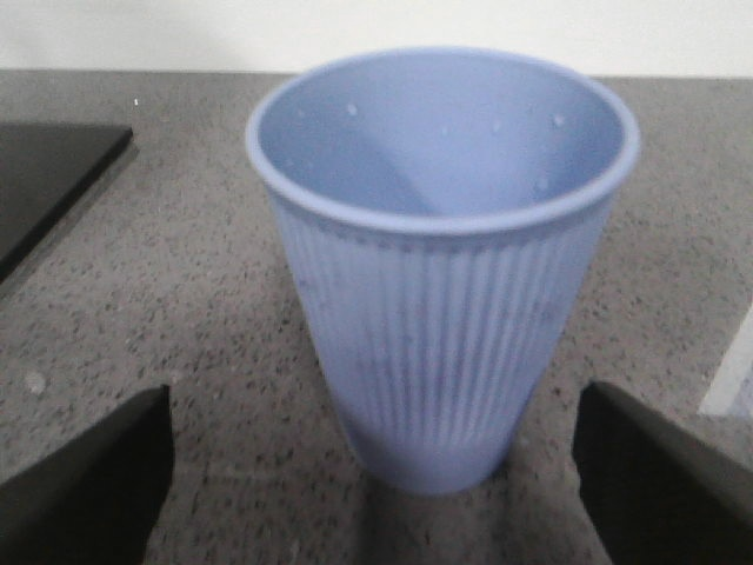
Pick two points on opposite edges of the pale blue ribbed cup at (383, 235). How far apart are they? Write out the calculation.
Real size ≈ 7.1 cm
Endpoints: (266, 184), (568, 315)
Size in pixels = √((568 - 266)² + (315 - 184)²) = 329 px
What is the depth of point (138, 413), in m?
0.099
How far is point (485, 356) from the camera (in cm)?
12.1
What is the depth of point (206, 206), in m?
0.297
